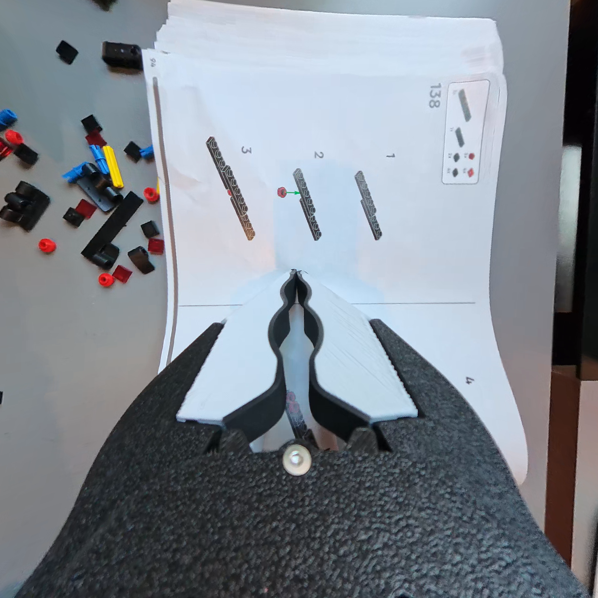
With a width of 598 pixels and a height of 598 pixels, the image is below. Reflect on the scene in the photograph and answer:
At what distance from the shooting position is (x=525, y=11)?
155mm

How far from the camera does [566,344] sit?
0.551 feet

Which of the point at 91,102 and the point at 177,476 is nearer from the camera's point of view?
the point at 177,476

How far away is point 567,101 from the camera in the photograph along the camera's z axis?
0.525 ft

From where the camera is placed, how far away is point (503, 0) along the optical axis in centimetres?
15.4

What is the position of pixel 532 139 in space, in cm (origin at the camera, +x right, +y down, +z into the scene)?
(14.7, -10.1, 15.8)

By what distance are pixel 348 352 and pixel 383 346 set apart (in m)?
0.01

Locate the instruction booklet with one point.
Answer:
[323,129]

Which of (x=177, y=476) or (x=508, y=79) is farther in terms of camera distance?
(x=508, y=79)

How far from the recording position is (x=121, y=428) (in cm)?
6.1

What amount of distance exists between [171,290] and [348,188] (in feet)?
0.41

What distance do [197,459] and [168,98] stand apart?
17.6 centimetres

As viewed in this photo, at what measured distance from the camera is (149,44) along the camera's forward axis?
14.7 cm

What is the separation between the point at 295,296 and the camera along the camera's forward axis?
13.3 cm

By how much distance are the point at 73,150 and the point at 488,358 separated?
0.938ft

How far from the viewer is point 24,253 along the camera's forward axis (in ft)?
0.49

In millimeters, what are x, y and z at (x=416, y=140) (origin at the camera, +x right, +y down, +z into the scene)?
(69, -93, 148)

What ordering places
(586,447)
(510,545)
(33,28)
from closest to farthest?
(510,545), (33,28), (586,447)
